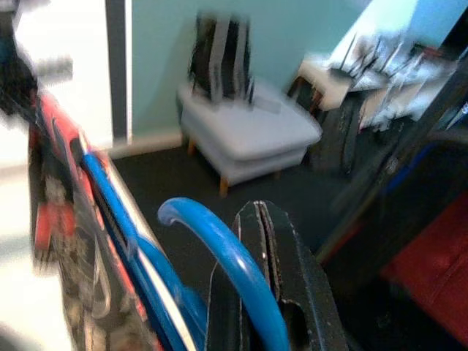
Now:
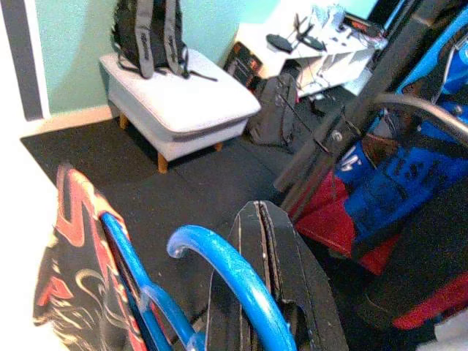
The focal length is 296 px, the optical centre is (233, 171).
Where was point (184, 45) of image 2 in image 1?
[251, 75]
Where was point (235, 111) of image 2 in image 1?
[295, 139]
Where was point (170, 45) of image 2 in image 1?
[239, 75]
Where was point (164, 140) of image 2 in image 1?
[227, 165]
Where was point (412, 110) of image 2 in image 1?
[462, 145]
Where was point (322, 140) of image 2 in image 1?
[375, 171]
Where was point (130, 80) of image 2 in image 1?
[201, 106]
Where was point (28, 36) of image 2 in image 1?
[124, 71]
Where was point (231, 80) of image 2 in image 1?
[293, 110]
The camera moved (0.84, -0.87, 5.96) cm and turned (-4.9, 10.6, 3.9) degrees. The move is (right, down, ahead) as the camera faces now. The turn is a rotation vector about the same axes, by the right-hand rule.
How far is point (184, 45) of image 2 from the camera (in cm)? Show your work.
In image 1: (251, 75)
Lens distortion: small
Corrected for the turn = (251, 75) rotated by (4.9, -10.6, -3.9) degrees = (188, 46)
Shift in x = 188 - 184 = 4 px, too small to triangulate
Depth ≈ 130.5 cm
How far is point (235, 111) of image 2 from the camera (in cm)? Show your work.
In image 1: (295, 139)
Lens distortion: small
Corrected for the turn = (295, 139) rotated by (4.9, -10.6, -3.9) degrees = (237, 112)
Shift in x = 237 - 235 = 2 px, too small to triangulate
Depth ≈ 122.6 cm
